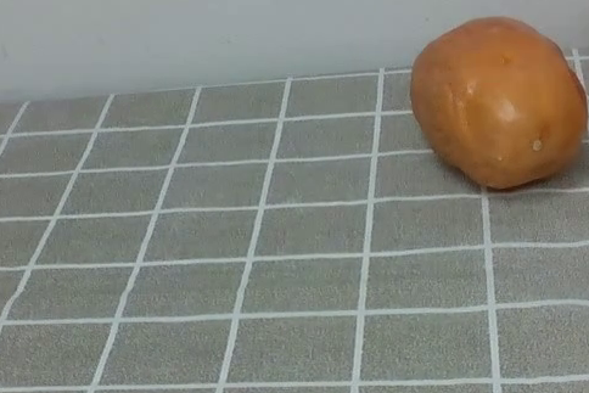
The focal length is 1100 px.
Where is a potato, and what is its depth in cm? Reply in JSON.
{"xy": [497, 101], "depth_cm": 42.6}
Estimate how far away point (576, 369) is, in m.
0.362
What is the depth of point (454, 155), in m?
0.450
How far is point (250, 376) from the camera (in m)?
0.381
